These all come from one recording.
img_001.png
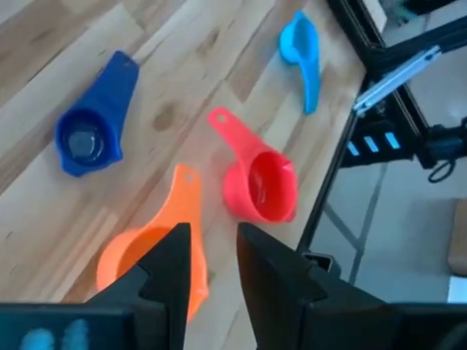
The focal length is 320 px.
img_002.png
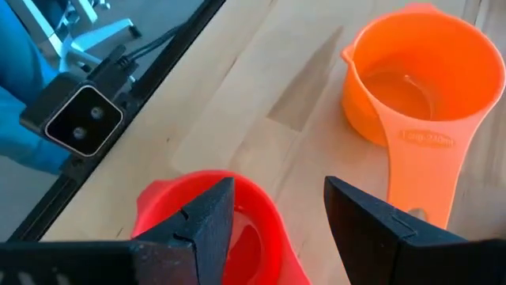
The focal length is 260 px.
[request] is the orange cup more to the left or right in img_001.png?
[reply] Left
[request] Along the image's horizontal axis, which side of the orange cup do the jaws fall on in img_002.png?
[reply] Left
